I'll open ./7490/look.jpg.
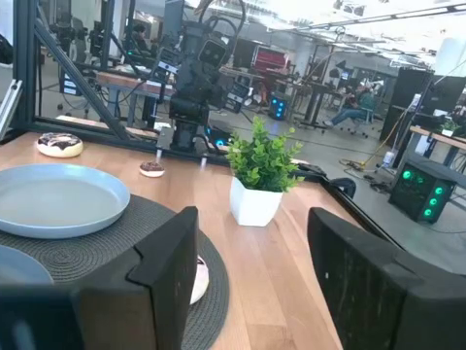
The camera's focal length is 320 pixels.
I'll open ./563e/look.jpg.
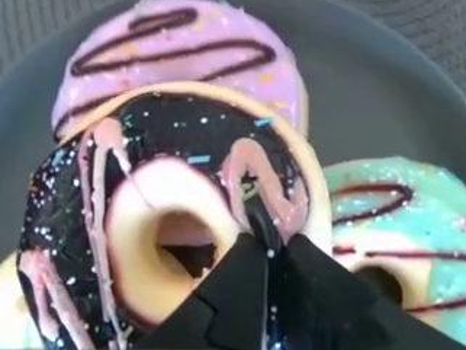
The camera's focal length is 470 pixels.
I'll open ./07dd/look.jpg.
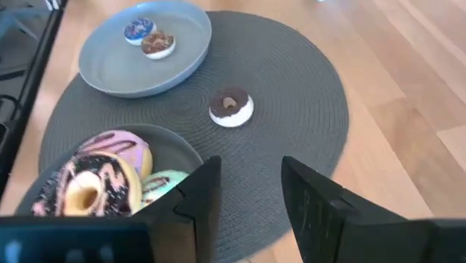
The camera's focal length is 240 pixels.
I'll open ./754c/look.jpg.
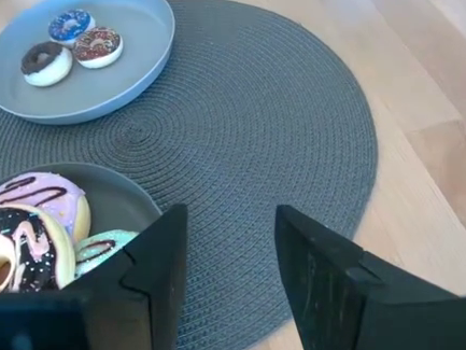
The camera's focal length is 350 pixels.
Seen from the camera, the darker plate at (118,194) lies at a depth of 0.8 feet.
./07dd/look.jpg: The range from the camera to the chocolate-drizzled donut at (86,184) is 0.6 feet.
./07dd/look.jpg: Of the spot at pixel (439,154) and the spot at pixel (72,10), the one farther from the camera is the spot at pixel (72,10).
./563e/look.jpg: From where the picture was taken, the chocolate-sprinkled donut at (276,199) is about 0.3 feet away.
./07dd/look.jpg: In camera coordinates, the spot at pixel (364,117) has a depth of 0.9 feet.
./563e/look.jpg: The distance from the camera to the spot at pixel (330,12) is 0.5 feet.
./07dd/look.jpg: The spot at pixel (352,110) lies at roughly 0.9 feet from the camera.
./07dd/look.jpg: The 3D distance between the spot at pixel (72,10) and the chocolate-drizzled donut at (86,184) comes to 1.4 feet.
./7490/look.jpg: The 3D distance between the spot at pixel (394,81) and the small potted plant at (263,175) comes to 13.8 feet.
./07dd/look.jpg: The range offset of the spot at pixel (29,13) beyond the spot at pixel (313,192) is 6.4 feet.
